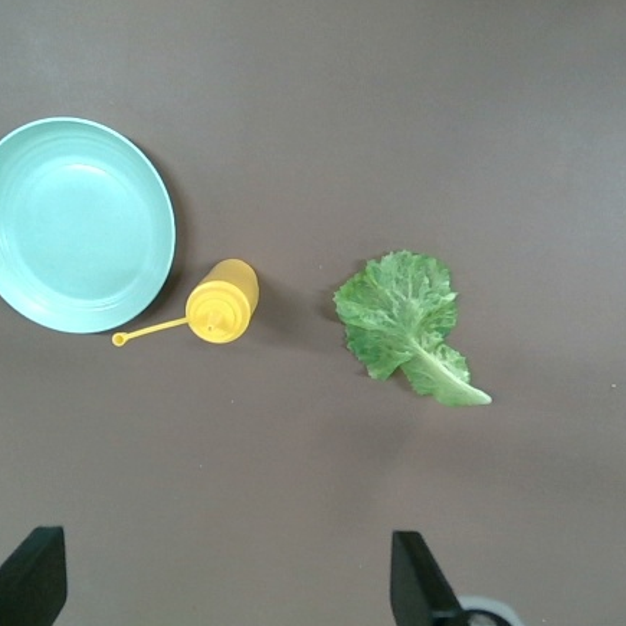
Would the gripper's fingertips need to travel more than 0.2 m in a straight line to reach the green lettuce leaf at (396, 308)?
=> Yep
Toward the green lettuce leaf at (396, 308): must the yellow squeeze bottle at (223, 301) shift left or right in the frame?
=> Right
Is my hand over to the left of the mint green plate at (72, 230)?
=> Nope
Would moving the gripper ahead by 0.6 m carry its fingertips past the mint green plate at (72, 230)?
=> Yep
